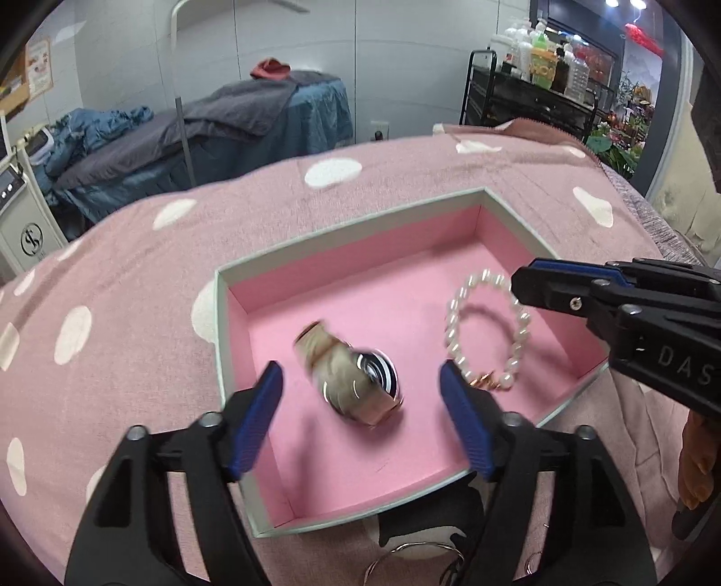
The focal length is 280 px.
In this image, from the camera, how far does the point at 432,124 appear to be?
107.8 cm

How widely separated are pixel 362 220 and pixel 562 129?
0.832 metres

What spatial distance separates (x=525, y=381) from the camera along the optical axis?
14.2 centimetres

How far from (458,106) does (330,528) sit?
53.76 inches

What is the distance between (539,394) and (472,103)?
1015 mm

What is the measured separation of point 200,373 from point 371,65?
1292 millimetres

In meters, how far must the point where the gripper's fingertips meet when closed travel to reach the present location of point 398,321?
0.056

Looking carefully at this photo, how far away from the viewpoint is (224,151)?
23.80 inches

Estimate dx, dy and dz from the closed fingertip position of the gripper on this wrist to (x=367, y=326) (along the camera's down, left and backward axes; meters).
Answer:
(-0.012, -0.005, -0.047)

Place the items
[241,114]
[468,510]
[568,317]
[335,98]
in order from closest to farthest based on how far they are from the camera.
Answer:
1. [468,510]
2. [568,317]
3. [241,114]
4. [335,98]

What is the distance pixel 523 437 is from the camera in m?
0.062

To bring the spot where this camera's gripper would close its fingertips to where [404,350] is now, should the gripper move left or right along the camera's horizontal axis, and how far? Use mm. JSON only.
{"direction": "right", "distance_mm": 28}

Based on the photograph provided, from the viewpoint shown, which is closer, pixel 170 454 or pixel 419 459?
pixel 170 454

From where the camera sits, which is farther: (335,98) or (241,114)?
(335,98)

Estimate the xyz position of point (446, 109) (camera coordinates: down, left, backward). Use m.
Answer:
(-0.812, -0.387, -1.006)

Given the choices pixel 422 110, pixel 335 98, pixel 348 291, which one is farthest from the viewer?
pixel 422 110

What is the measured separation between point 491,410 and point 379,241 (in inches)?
5.30

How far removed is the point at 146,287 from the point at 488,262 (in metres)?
0.299

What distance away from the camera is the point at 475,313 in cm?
17.5

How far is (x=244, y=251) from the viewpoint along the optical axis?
0.225 m

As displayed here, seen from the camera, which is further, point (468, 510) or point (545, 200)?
point (545, 200)

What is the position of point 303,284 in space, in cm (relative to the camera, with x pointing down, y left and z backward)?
(-0.5, 3.9, -19.1)

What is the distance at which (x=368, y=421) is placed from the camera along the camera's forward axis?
0.109 m

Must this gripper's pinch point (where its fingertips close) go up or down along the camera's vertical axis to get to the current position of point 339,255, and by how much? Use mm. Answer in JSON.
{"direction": "up", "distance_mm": 59}

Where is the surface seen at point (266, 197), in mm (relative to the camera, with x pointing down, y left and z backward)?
(-101, 101, -277)

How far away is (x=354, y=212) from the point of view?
0.808 ft

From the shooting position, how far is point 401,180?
0.275m
